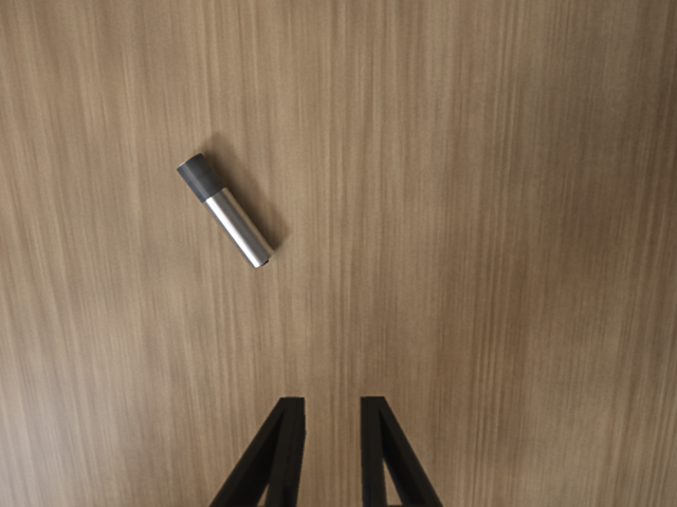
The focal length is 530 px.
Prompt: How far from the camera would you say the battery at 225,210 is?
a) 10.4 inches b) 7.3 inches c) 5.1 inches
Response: b

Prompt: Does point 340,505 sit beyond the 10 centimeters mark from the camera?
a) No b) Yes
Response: b

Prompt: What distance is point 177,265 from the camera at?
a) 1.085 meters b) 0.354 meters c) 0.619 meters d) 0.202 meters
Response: d

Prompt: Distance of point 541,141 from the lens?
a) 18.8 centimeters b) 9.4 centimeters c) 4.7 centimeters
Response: a

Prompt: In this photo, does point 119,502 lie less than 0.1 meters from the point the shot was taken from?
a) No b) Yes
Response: a

